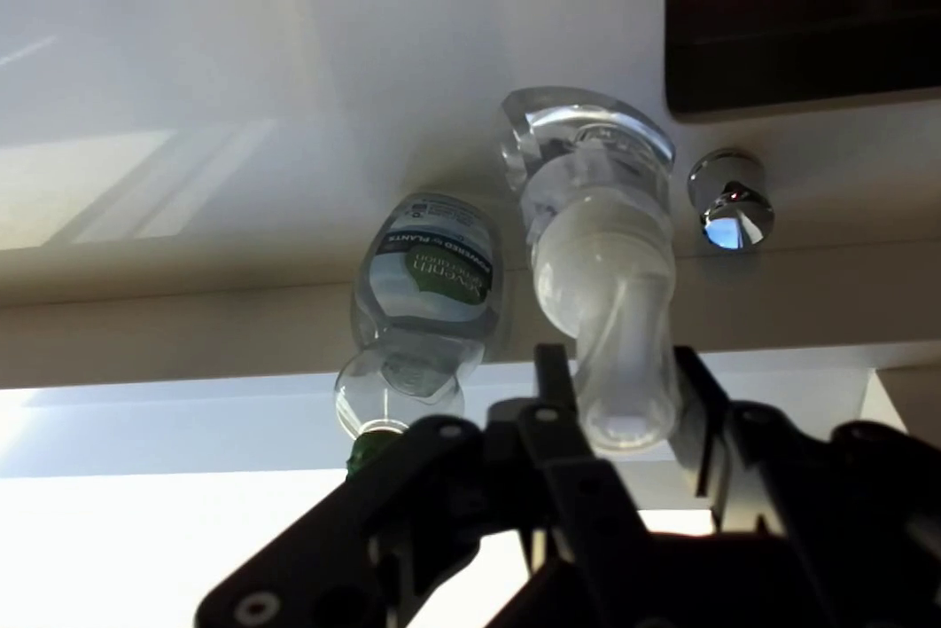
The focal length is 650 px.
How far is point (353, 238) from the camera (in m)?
0.47
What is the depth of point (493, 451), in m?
0.12
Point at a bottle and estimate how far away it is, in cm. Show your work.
Position in the image: (429, 280)
Endpoints: (353, 327), (483, 352)
Apparent size = √((483 − 353)² + (352 − 327)²) = 132 px
Real size ≈ 7.5 cm
Depth = focal length × real size ÷ apparent size = 650 × 7.5 ÷ 132 = 36.9 cm
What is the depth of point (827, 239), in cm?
44.1
